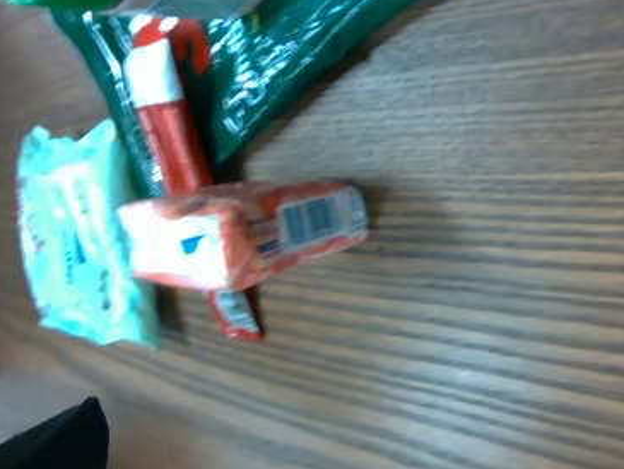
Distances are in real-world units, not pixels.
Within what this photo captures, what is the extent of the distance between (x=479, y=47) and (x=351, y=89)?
54 millimetres

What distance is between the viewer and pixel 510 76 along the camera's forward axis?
16.9cm

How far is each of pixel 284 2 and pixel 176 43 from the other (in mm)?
61

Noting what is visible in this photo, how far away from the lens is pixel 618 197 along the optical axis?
0.157 metres

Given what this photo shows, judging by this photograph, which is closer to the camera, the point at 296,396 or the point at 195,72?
the point at 195,72

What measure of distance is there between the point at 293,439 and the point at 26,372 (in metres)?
0.306

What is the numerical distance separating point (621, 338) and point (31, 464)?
16.1cm

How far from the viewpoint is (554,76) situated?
16.0 centimetres

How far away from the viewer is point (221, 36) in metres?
0.232

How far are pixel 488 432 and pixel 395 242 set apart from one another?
8.2 centimetres

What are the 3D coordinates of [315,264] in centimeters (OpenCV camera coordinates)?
(0.2, 1.3, 24.5)

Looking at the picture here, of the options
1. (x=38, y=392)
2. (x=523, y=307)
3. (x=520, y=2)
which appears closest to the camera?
(x=520, y=2)

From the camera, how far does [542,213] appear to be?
0.567ft

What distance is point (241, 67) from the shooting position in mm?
226

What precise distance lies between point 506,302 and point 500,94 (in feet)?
0.234

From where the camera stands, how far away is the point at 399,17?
0.189 m

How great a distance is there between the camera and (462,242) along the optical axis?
0.195 meters

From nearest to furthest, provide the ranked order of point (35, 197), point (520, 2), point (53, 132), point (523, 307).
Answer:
1. point (520, 2)
2. point (523, 307)
3. point (35, 197)
4. point (53, 132)

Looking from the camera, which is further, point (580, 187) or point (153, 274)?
point (153, 274)

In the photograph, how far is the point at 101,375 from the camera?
0.405 metres

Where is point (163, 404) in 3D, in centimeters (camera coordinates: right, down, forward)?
(-9.2, 10.7, 36.0)

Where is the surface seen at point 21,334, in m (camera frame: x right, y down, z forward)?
(-0.233, 0.081, 0.476)
